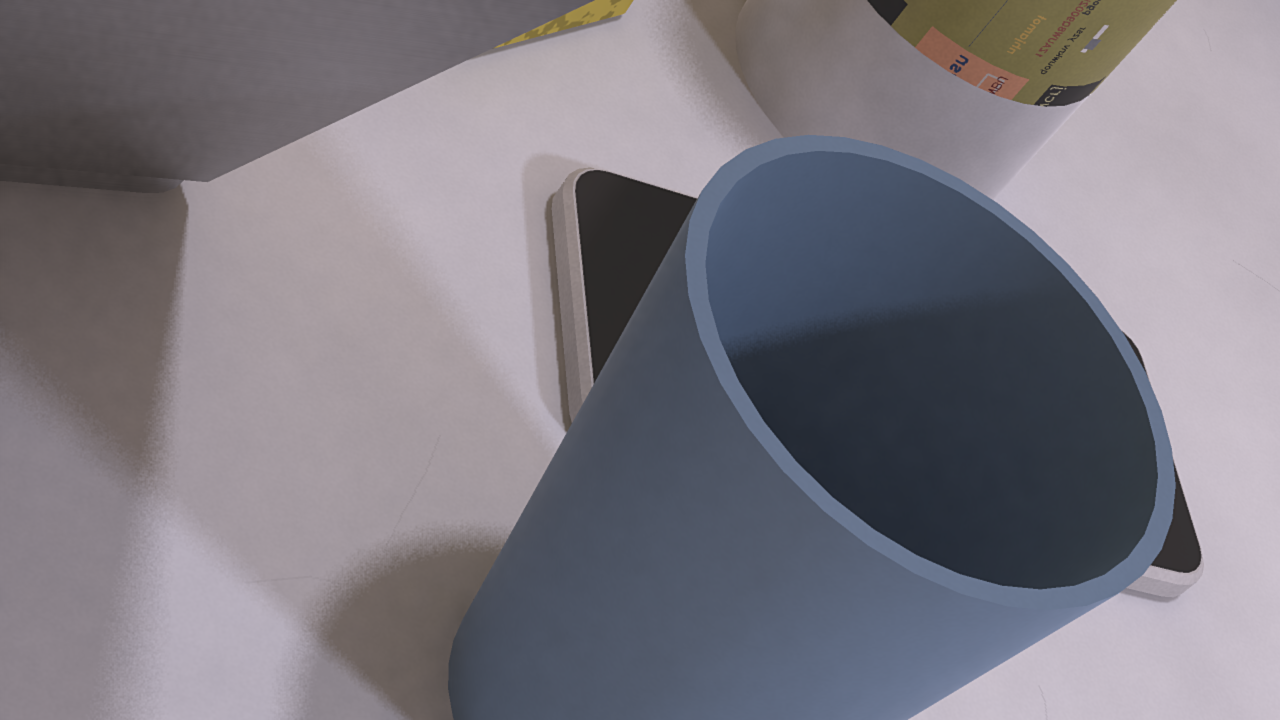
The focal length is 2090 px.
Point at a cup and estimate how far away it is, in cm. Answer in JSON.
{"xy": [878, 401], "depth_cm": 33.2}
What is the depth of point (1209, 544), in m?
0.459
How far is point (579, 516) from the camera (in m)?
0.293
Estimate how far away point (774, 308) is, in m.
0.323
